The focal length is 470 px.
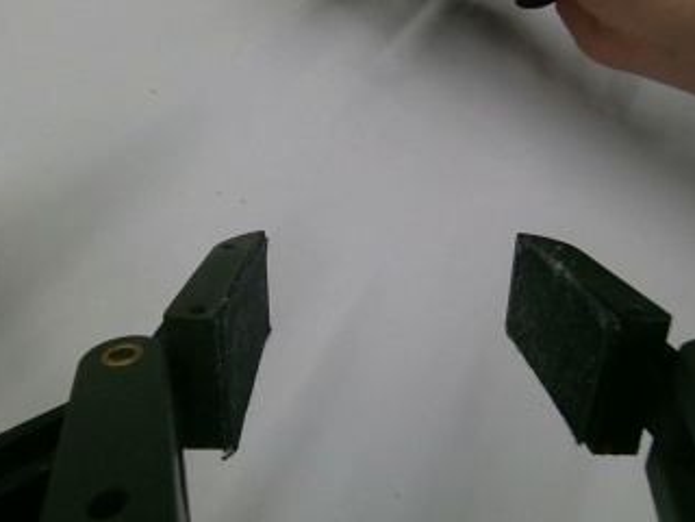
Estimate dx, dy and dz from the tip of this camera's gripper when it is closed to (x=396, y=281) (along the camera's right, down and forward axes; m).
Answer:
(0.013, 0.007, 0.097)

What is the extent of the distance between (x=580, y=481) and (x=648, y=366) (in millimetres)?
143

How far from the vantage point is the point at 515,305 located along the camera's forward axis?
0.11 meters

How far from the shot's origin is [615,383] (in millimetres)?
74

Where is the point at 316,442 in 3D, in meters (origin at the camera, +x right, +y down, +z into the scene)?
(-0.012, 0.067, 0.173)

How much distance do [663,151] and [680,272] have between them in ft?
0.28

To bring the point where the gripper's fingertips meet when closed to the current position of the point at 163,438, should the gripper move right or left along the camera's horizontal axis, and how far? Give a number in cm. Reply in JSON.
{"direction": "left", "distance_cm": 3.0}

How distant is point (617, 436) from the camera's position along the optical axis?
7.7cm

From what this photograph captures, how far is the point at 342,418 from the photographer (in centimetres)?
17.8

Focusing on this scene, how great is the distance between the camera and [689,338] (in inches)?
9.10

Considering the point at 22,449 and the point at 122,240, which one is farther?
the point at 122,240

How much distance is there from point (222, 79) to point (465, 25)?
0.16 meters

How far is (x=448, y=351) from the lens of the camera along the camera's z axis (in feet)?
0.66

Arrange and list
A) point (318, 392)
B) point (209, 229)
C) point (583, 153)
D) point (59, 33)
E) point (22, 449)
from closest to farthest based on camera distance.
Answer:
point (22, 449)
point (318, 392)
point (209, 229)
point (59, 33)
point (583, 153)

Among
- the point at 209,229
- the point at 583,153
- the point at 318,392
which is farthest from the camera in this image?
the point at 583,153

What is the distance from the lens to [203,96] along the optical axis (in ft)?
0.76

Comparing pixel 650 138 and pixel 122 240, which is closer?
pixel 122 240

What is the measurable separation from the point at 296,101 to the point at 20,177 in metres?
0.13

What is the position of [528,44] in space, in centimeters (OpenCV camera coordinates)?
(11.7, -14.0, 30.4)

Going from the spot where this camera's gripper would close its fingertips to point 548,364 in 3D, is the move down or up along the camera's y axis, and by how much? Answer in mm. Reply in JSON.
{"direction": "down", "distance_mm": 18}

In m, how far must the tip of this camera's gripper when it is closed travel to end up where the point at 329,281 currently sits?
0.09

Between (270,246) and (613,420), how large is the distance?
152mm

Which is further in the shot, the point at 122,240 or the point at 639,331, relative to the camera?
the point at 122,240

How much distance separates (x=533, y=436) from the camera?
0.628 ft

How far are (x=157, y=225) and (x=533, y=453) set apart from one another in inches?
7.08

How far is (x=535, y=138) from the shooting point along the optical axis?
0.27 meters

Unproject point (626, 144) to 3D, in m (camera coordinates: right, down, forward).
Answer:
(0.167, -0.070, 0.282)
